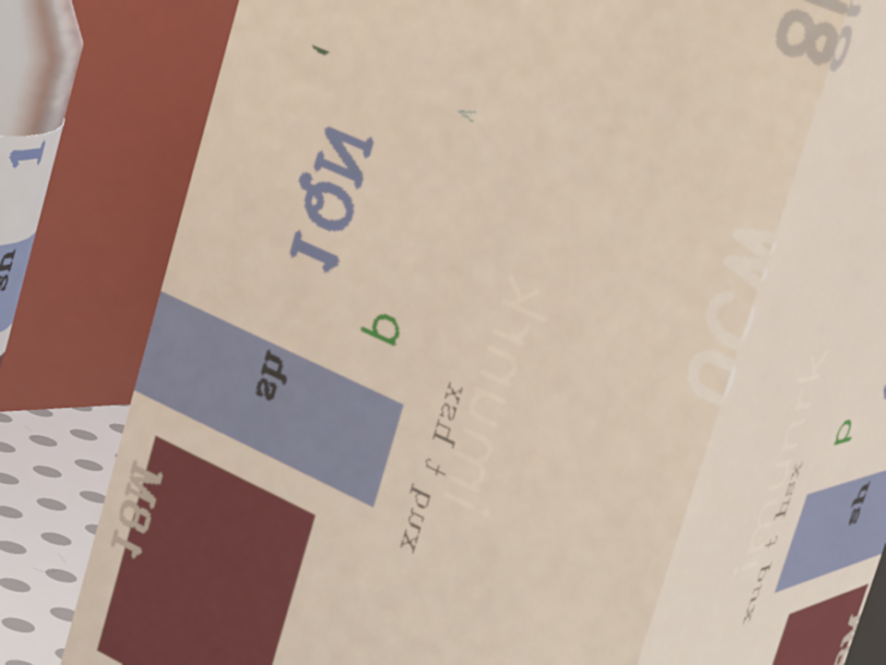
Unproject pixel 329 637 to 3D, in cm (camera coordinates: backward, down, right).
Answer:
(-36.1, 3.6, -1.3)

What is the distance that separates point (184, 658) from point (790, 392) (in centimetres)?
8.2

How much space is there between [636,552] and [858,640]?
0.720ft

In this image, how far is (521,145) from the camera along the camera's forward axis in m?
0.343

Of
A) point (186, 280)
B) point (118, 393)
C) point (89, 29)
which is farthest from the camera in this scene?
point (118, 393)

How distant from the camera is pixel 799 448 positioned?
357 mm

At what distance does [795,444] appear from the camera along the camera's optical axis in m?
0.356

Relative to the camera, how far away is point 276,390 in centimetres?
36.2

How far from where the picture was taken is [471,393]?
1.144ft

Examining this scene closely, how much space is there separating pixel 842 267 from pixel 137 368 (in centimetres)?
27.9

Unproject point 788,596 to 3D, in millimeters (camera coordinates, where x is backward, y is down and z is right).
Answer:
(-373, 32, 42)

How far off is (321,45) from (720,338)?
0.060 metres

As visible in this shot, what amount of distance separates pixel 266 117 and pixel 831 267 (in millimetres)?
68

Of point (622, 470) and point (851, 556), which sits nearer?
point (622, 470)

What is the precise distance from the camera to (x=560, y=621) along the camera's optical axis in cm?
34.5

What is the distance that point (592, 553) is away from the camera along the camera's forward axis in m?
0.342

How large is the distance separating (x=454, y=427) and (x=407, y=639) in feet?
0.085

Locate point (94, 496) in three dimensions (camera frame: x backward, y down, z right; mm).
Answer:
(-552, 29, -62)

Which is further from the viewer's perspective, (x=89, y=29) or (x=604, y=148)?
(x=89, y=29)

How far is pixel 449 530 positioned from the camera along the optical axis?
352 mm

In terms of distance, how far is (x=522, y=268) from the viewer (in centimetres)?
34.4

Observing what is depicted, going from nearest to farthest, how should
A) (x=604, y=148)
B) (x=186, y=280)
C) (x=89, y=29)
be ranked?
(x=604, y=148) → (x=186, y=280) → (x=89, y=29)
